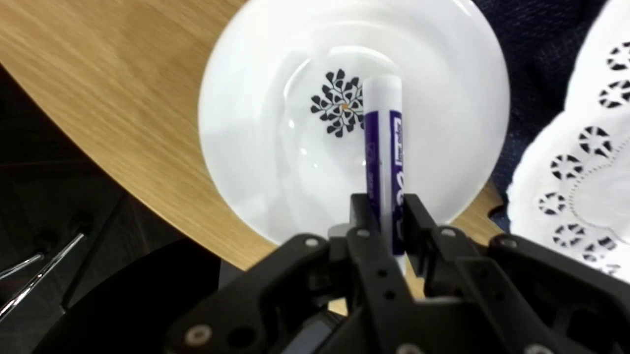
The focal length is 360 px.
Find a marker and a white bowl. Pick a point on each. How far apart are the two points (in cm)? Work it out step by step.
Marker: at (384, 157), depth ~ 15.3 cm
White bowl: at (246, 128), depth ~ 17.2 cm
Difference across the image ~ 6.4 cm
Depth difference = 17.2 - 15.3 = 1.9 cm
Total distance = sqrt(difference across the image**2 + depth difference**2) = sqrt(6.4**2 + 1.9**2) = 6.7 cm
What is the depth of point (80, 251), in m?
1.136
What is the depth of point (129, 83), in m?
0.218
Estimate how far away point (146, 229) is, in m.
1.092
